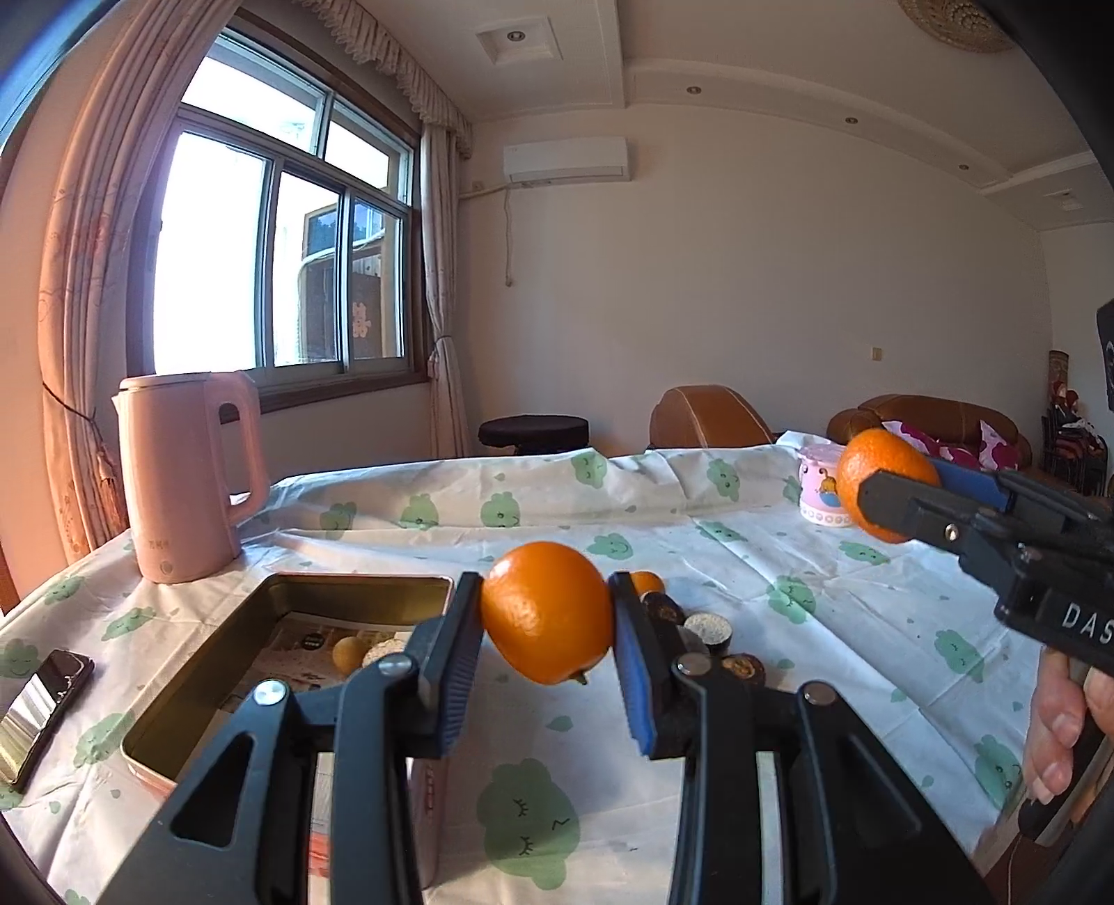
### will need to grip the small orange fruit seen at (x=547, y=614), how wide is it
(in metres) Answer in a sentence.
In reality, the small orange fruit seen at (x=547, y=614) is 0.033 m wide.

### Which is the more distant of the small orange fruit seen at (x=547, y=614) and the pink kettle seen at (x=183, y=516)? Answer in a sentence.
Of the small orange fruit seen at (x=547, y=614) and the pink kettle seen at (x=183, y=516), the one with the larger depth is the pink kettle.

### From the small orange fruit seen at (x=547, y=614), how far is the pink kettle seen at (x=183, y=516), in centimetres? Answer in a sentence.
The straight-line distance between the small orange fruit seen at (x=547, y=614) and the pink kettle seen at (x=183, y=516) is 43.1 cm.

